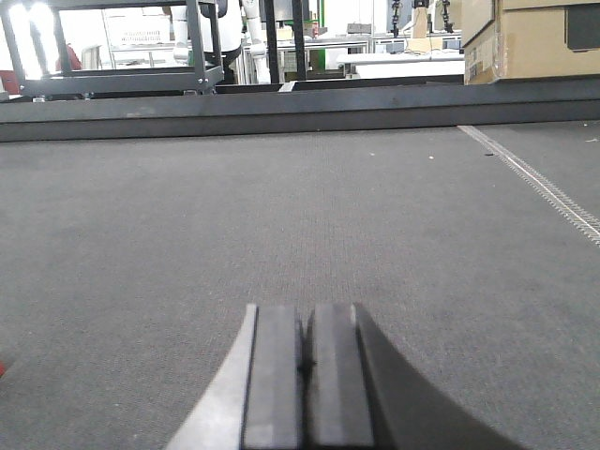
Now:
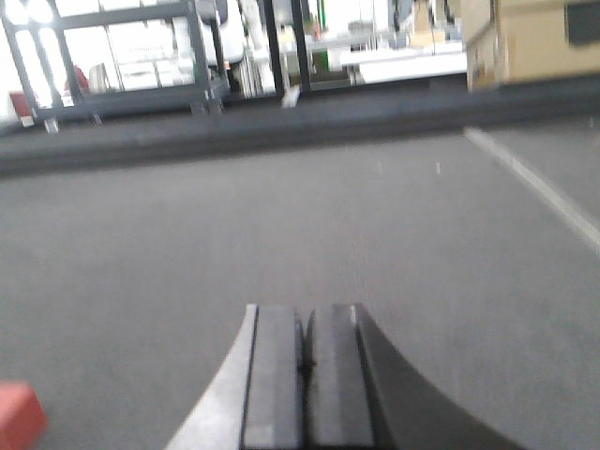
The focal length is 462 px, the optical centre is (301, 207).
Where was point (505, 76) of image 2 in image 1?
[503, 74]
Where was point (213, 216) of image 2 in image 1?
[199, 190]
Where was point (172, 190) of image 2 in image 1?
[158, 165]
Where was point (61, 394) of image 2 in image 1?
[24, 350]
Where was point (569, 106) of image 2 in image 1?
[564, 108]
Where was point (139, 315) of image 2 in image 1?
[114, 279]
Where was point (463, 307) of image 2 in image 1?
[453, 287]
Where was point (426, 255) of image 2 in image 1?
[416, 237]
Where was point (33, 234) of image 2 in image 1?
[9, 198]
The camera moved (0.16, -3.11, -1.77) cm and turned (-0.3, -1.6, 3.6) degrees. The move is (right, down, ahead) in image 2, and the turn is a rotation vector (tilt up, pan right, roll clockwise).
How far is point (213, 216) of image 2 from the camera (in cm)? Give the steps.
Match in image 1: (199, 190)
Lens distortion: small
With the camera's turn undone = (199, 190) rotated by (0.3, 1.6, -3.6) degrees = (211, 194)
Disparity in y = 194 − 216 = -22 px
Pixels from centre = 194 − 207 = -13 px
Depth = (focal length × move down − pixels from centre × move ahead) / disparity = (462 × (-3.11) − (-13) × (-1.77)) / (-22) = (-1436.82 − 23.01) / (-22) = -1459.83 / (-22) = 66.4 cm
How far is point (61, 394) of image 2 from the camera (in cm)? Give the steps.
Match in image 1: (24, 350)
Lens distortion: small
With the camera's turn undone = (24, 350) rotated by (0.3, 1.6, -3.6) degrees = (51, 362)
Disparity in y = 362 − 394 = -32 px
Pixels from centre = 362 − 207 = 155 px
Depth = (focal length × move down − pixels from centre × move ahead) / disparity = (462 × (-3.11) − 155 × (-1.77)) / (-32) = (-1436.82 − (-274.35)) / (-32) = -1162.47 / (-32) = 36.3 cm
